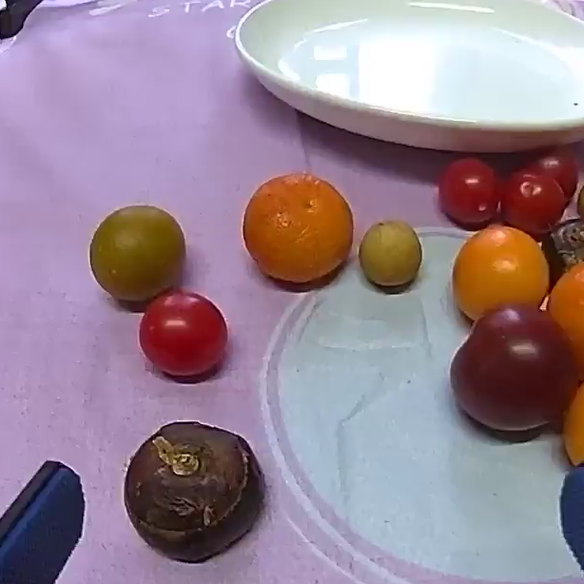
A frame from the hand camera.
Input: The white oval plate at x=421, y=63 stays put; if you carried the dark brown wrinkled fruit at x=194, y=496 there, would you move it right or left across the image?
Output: right
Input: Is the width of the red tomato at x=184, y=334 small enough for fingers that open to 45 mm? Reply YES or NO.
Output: YES
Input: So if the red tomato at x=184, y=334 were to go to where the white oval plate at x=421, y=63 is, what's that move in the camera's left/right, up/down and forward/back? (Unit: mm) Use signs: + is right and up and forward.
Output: (113, 170, 168)
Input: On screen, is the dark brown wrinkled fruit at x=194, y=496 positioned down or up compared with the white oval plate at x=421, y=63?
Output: down
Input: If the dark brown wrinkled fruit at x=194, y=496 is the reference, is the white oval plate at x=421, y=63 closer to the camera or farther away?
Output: farther
